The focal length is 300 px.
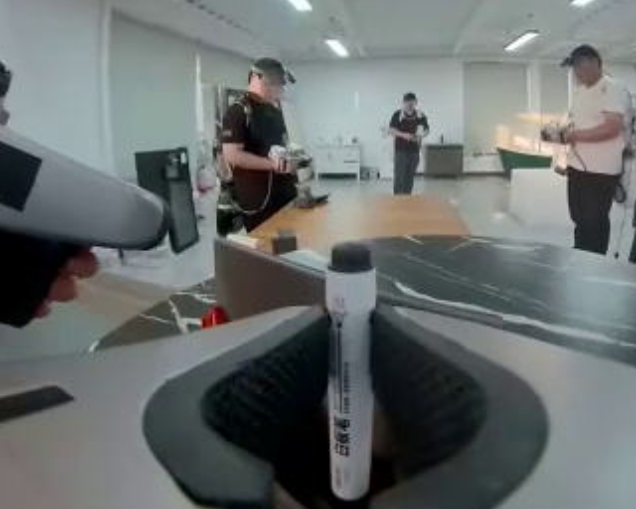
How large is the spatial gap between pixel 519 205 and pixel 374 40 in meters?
3.550

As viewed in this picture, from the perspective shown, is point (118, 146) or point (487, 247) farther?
point (118, 146)

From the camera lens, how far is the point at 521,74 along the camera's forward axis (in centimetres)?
397.4

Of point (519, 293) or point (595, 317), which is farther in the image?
point (519, 293)

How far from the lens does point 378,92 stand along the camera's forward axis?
4475 millimetres

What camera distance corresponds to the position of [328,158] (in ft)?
16.110

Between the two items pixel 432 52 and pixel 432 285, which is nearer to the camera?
pixel 432 285

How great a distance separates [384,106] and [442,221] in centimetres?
381.4

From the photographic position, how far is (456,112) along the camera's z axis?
4380mm

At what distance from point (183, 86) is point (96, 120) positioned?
1693 mm

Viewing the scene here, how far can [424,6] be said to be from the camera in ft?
9.761

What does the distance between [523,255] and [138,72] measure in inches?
165.28

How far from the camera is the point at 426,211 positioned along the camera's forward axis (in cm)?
173.1

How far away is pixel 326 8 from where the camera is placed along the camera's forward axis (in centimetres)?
294.1

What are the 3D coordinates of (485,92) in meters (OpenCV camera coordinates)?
(2.974, -2.695, 4.224)

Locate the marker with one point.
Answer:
(348, 366)

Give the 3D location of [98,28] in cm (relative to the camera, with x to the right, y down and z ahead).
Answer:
(-235.8, -207.0, 214.9)

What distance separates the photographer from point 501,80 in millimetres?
4099
